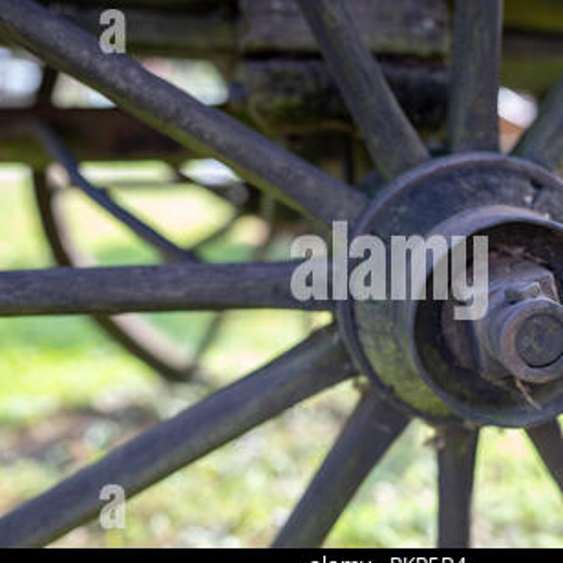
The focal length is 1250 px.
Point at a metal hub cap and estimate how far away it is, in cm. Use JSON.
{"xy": [521, 297], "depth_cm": 87.1}
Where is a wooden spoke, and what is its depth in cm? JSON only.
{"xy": [342, 472], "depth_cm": 99.5}
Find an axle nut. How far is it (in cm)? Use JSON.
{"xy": [534, 339], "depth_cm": 85.7}
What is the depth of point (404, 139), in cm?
98.1
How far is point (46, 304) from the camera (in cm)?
91.7
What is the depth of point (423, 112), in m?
1.13
